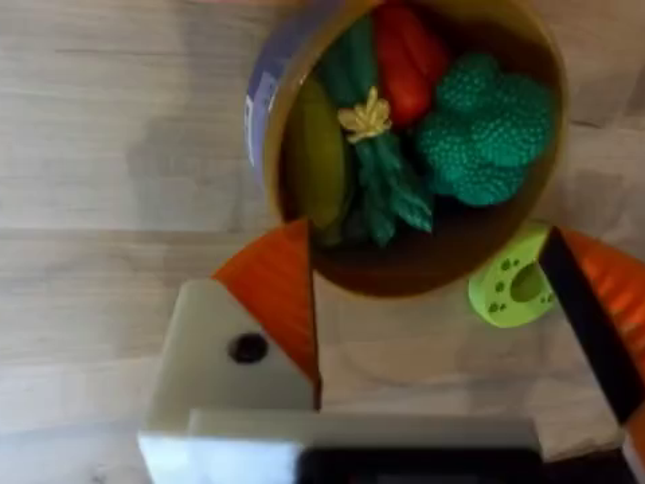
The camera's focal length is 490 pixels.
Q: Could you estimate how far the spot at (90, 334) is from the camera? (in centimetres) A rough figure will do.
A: It's about 29 cm away.
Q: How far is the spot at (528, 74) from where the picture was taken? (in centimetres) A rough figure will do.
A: 23 cm.
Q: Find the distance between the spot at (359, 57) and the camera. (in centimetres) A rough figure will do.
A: Roughly 21 cm.
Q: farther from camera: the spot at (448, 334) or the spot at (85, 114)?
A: the spot at (448, 334)
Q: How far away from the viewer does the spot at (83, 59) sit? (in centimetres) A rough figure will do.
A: Approximately 24 cm.
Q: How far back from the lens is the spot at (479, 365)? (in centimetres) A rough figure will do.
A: Around 43 cm.
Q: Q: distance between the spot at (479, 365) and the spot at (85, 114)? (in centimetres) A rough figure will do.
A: Roughly 36 cm in a straight line.
